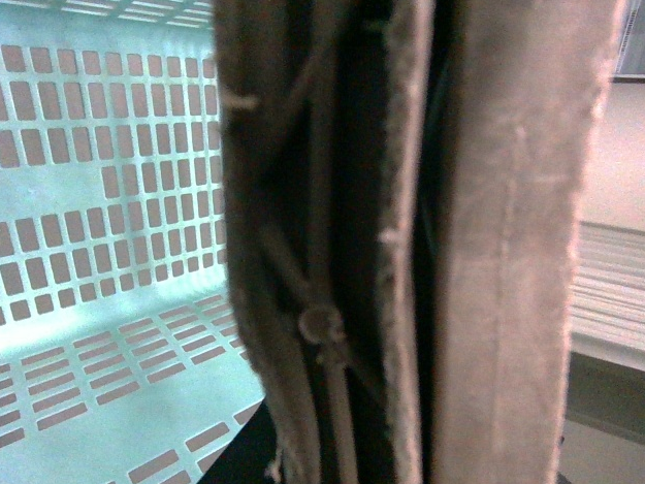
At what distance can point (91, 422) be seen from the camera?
226 millimetres

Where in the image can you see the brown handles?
(510, 251)

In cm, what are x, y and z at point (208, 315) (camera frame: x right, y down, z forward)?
(-8.8, 5.7, 31.8)

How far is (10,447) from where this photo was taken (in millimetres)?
210

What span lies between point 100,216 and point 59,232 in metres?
0.026

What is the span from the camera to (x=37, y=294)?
10.45 inches

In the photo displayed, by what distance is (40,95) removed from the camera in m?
0.240

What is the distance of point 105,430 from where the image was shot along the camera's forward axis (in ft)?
0.730

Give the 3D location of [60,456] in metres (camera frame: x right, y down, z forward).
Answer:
(-0.134, 0.110, 0.208)

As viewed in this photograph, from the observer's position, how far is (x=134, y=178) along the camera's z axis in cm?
28.3

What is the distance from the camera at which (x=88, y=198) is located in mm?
269

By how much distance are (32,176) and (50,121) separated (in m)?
0.035

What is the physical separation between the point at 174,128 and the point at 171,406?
0.186 m

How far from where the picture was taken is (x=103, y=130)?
0.867ft

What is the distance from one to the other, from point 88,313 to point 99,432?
0.311ft
